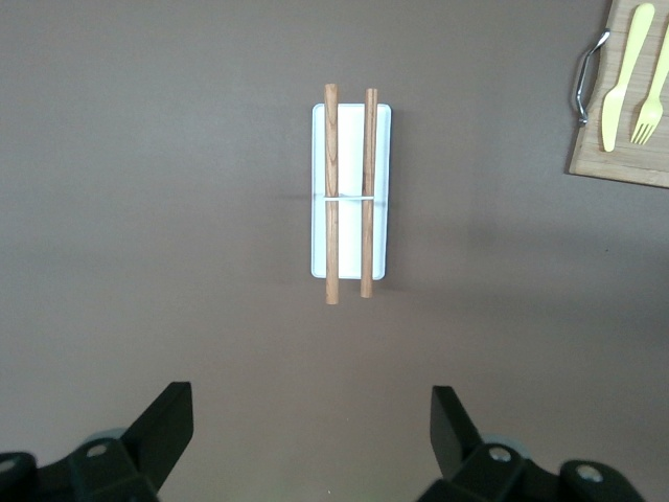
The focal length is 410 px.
Let me know the depth of the tray at pixel (350, 187).
Answer: 56.4 cm
quick q: the spot at (370, 30) under 20 cm from the cam? Answer yes or no.
Answer: no
Would you say the spot at (133, 371) sits under 33 cm away from the camera? Answer yes or no.
Answer: no
How much distance separates the camera from the spot at (353, 241)?
Answer: 57.2 cm
Quick one: depth of the spot at (275, 418)?
Answer: 64.3 cm
